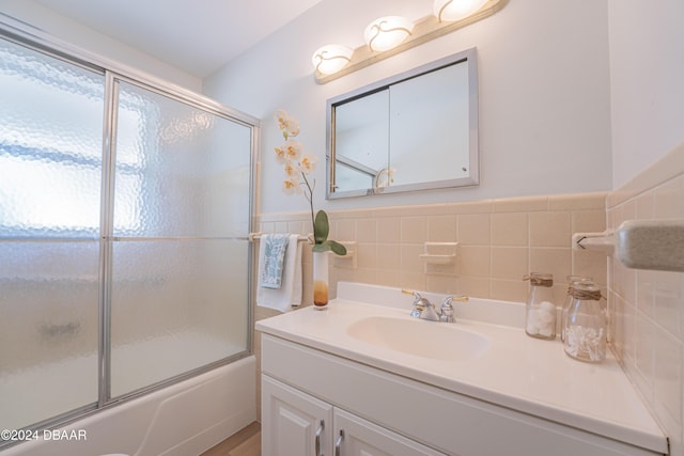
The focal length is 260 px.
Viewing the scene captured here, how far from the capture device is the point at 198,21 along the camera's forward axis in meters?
1.53

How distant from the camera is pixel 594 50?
30.1 inches

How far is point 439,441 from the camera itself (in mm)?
541

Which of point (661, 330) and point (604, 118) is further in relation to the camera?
point (604, 118)

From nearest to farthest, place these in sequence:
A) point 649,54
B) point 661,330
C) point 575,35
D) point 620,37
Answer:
point 661,330, point 649,54, point 620,37, point 575,35

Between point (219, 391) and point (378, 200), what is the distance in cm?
132

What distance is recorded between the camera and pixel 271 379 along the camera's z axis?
0.85 meters

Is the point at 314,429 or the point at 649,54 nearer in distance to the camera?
the point at 649,54

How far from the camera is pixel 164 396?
1.19m

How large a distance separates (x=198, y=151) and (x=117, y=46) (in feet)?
3.35

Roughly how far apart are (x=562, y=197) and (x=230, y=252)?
158 centimetres

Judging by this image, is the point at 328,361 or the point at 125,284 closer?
the point at 328,361

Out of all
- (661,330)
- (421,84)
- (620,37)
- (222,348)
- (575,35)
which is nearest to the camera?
(661,330)

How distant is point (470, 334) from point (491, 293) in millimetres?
171

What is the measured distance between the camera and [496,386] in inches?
19.8

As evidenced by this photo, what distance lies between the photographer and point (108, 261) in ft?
3.64

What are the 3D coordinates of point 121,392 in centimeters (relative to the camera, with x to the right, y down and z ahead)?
(-94, 70, 111)

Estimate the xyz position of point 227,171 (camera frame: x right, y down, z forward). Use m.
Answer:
(-0.70, -0.34, 1.58)

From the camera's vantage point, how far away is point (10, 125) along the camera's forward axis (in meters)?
0.93

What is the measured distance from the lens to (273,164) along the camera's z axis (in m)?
1.61

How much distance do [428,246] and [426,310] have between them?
0.23 meters

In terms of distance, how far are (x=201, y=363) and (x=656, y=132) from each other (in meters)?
1.86

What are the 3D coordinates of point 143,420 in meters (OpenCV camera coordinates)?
(-0.86, 0.83, 1.13)
